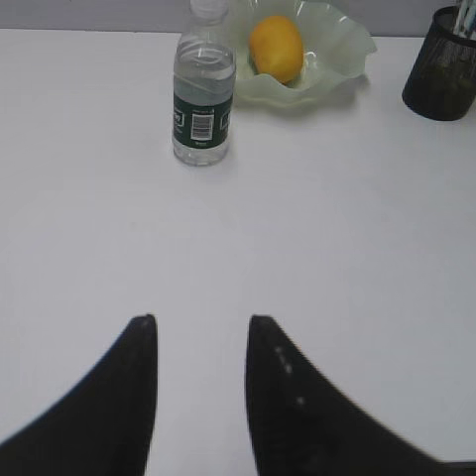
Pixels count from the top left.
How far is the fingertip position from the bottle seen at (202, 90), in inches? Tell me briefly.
Close to 14.0 inches.

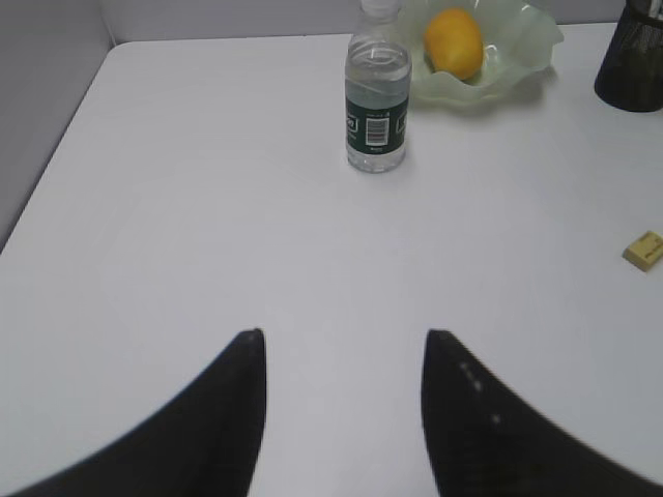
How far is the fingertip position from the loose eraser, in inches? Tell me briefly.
Close to 15.2 inches.

